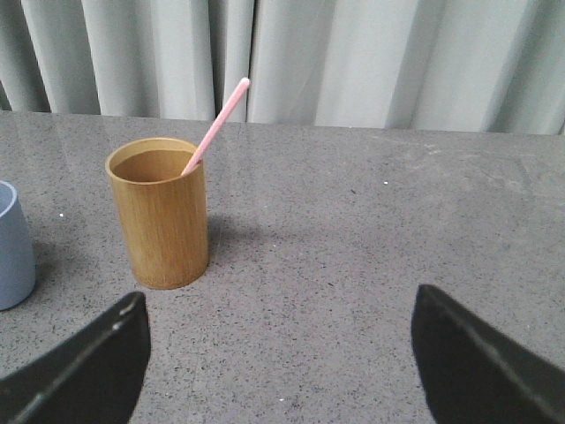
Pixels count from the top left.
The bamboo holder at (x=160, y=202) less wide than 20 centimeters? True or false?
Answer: True
